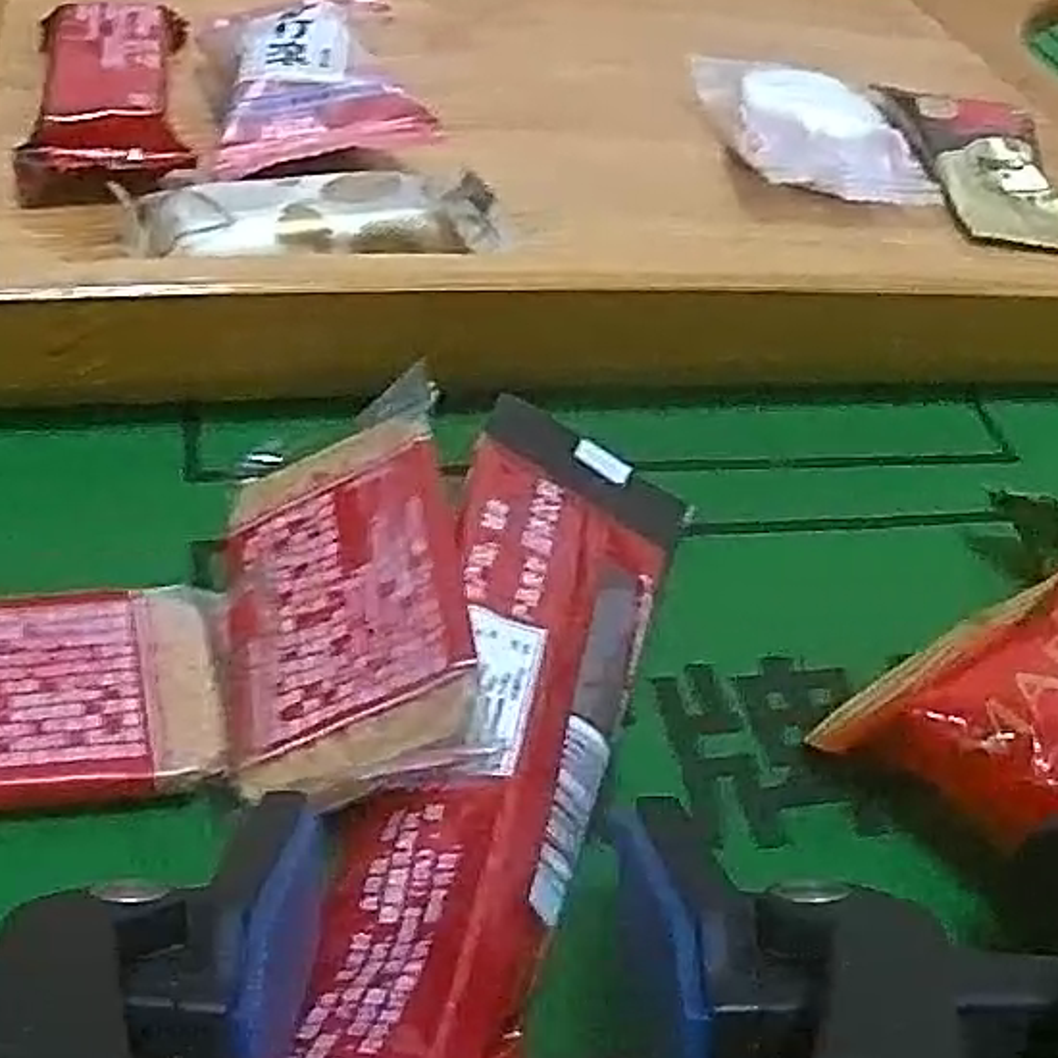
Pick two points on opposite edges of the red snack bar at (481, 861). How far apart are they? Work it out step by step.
Actual span ≈ 2.5 cm
Opposite edges: (353, 815), (566, 893)
Apparent span = √((566 − 353)² + (893 − 815)²) = 227 px
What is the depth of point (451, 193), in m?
0.27
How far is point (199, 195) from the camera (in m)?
0.25
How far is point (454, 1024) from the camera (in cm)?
13.3
